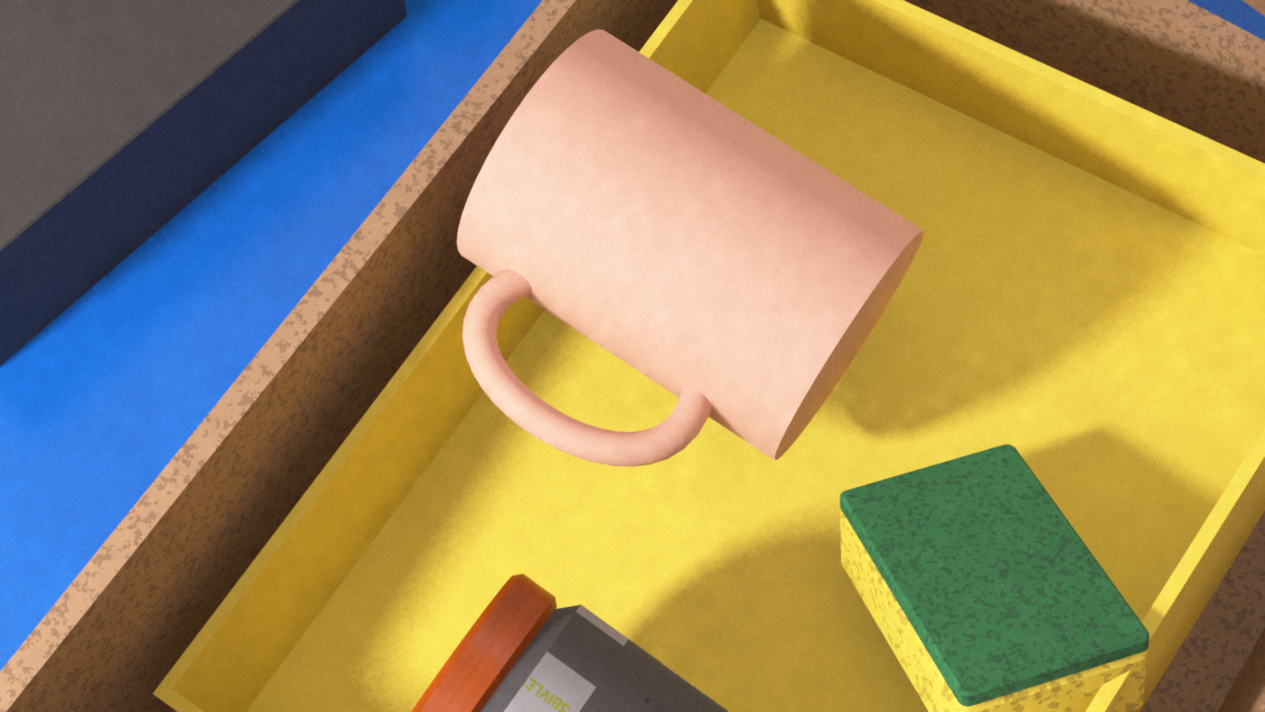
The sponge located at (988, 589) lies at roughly 613 millimeters from the camera.
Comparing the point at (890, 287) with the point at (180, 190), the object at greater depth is the point at (180, 190).
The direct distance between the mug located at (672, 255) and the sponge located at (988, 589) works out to 127 millimeters.
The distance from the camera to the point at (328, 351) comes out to 675 millimeters.
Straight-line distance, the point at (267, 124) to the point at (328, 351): 166 millimeters.
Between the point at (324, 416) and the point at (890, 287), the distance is 181 millimeters.
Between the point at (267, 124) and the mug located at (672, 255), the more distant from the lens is the point at (267, 124).
